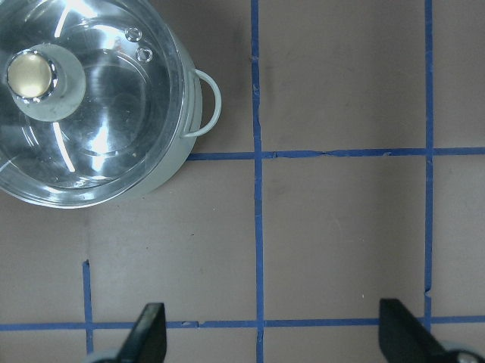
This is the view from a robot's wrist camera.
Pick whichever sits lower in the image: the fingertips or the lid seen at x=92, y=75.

In the image, the fingertips appear lower than the lid seen at x=92, y=75.

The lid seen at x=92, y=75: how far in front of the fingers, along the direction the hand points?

That'd be 0.248 m.

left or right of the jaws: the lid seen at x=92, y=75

That's left.

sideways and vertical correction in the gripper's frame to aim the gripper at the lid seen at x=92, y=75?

You'd move 0.183 m left and 0.156 m up.

